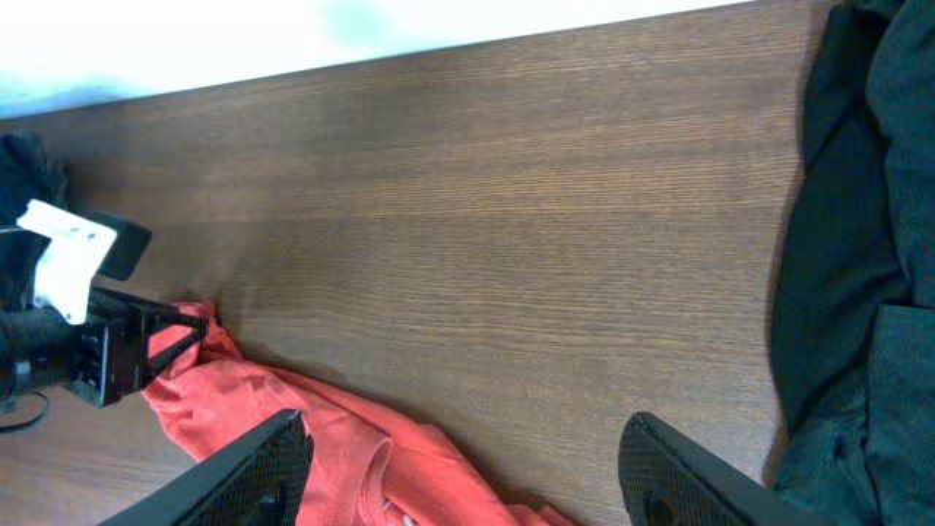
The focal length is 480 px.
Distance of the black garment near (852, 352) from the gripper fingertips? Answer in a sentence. Measured at the fingertips, my distance to the black garment near (852, 352) is 29.2 centimetres.
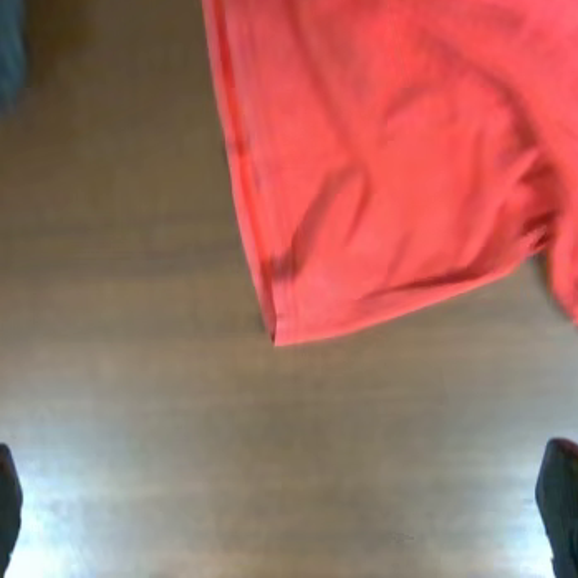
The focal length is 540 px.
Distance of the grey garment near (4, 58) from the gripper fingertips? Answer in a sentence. Measured at the fingertips, my distance to the grey garment near (4, 58) is 36.7 centimetres.
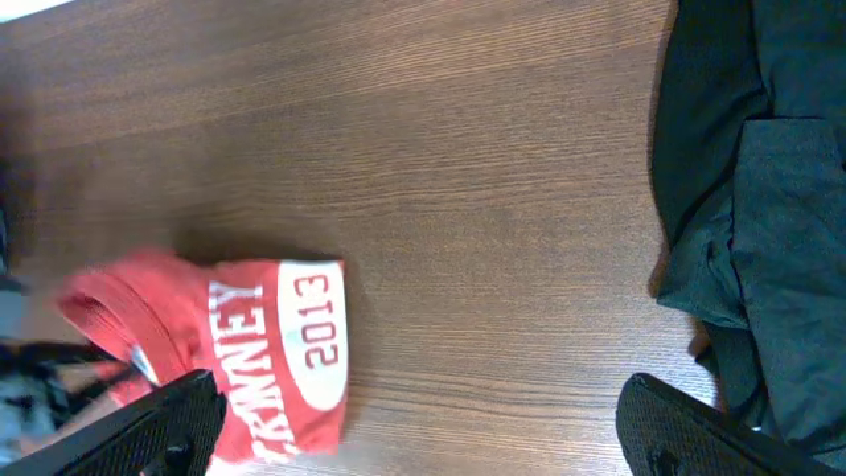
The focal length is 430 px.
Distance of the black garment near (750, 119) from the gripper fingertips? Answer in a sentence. Measured at the fingertips, my distance to the black garment near (750, 119) is 30.0 centimetres.
